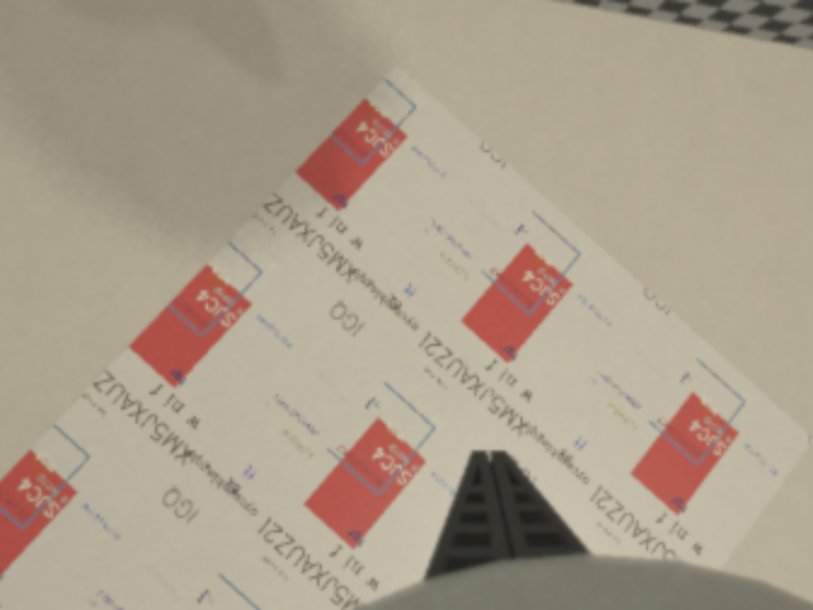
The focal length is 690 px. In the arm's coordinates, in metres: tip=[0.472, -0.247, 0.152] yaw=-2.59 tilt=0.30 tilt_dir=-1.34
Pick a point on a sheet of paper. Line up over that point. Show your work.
Sheet of paper: pixel (269, 492)
Spot straight below the gripper: (431, 392)
Offset right in the image ≈ -0.055 m
Offset up in the image ≈ -0.032 m
Image right, in the arm's axes = (cos(yaw), sin(yaw)) = (cos(-2.59), sin(-2.59)) = (-0.852, -0.524)
Image up, in the arm's axes = (-sin(yaw), cos(yaw)) = (0.524, -0.852)
Move = offset right × image right + offset up × image up = -0.055 × (-0.852, -0.524) + (-0.032) × (0.524, -0.852) = (0.030, 0.056) m
Goal = tip + move = (0.472, -0.247) + (0.030, 0.056) = (0.502, -0.191) m
Length of the move = √(0.030² + 0.056²) = 0.064 m
Lined up already (within 0.02 m)? 0.064 ≥ 0.02, so no
